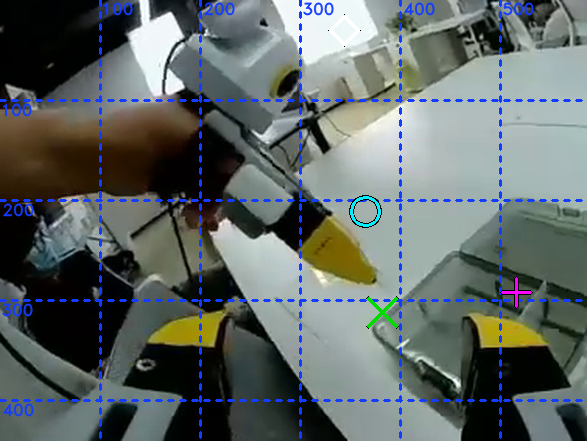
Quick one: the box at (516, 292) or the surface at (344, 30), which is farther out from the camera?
surface at (344, 30)
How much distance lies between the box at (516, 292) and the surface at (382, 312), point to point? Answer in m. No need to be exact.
0.15
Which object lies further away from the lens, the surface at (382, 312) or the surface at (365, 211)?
surface at (365, 211)
